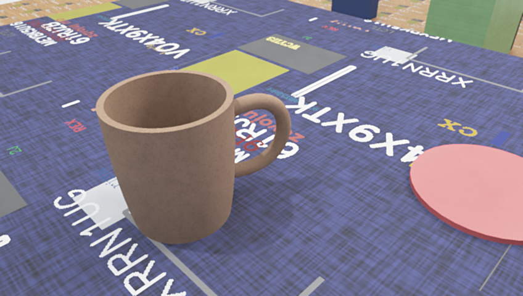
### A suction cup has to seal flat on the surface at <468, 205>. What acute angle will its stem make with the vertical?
around 0 deg

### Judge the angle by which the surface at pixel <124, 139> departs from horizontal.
around 90 deg

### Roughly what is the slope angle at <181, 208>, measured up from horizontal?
around 85 deg

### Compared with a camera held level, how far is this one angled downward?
around 34 deg

